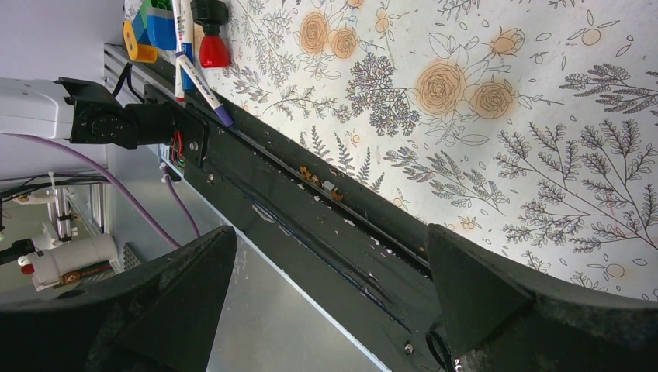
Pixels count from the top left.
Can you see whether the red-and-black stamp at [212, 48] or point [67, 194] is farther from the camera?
point [67, 194]

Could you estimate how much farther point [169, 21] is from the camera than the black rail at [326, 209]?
10.1 centimeters

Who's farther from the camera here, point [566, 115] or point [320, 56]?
point [320, 56]

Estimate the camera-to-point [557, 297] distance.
6.6 centimeters

